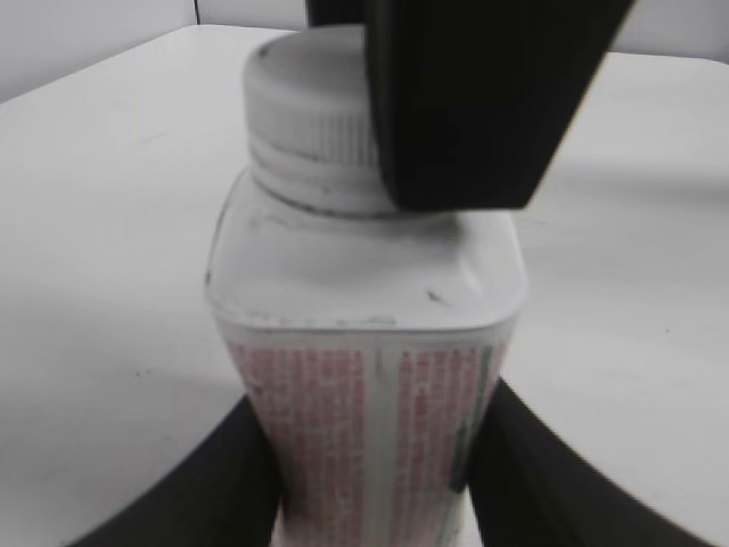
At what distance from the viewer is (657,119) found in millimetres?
423

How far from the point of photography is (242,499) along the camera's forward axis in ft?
0.27

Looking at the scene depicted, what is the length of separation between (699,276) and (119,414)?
247 mm

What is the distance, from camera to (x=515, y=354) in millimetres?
214

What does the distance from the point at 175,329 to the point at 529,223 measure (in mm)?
184

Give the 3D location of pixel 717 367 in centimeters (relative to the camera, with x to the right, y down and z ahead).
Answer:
(12.8, 4.1, 20.6)

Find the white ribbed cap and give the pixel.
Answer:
[309,107]

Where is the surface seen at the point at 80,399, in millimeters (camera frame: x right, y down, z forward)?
(-99, 50, 198)

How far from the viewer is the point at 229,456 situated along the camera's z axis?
8.7 cm

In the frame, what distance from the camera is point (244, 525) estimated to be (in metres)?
0.09

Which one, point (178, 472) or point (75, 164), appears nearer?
point (178, 472)

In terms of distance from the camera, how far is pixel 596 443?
0.18 m

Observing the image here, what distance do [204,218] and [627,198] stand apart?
0.24 meters

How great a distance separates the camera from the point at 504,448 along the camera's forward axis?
93 mm

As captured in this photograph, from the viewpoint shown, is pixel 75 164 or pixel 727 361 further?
pixel 75 164

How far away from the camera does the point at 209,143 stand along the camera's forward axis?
1.292 ft

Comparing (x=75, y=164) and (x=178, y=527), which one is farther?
(x=75, y=164)

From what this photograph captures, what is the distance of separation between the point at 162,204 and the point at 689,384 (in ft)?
0.88
